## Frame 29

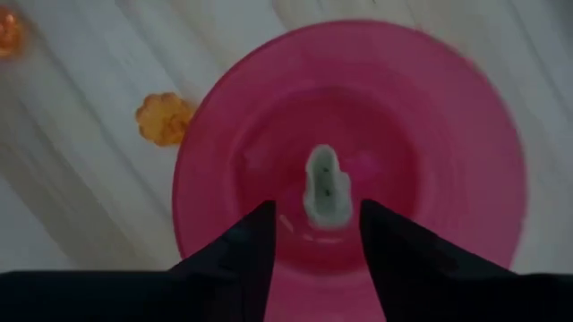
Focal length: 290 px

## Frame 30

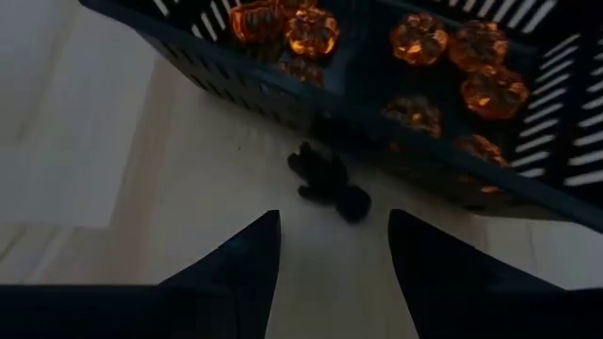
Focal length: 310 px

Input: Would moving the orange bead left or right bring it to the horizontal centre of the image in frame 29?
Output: Right
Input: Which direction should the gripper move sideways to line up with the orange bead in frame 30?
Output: Right
